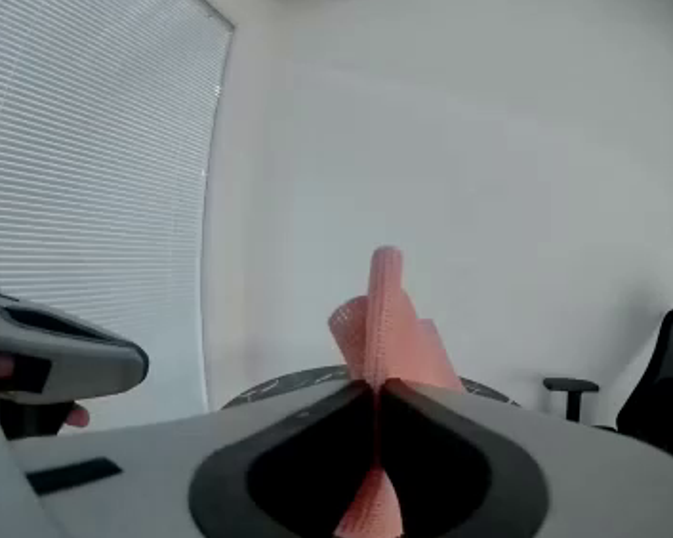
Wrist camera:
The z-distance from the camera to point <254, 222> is 1584 mm.
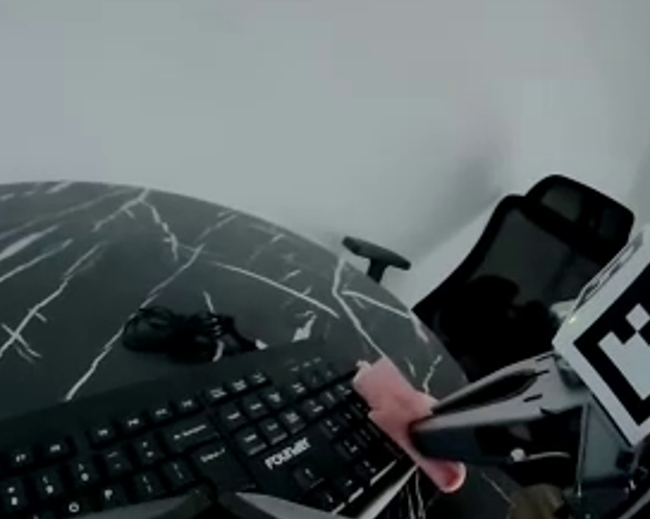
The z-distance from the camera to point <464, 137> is 1113 mm.
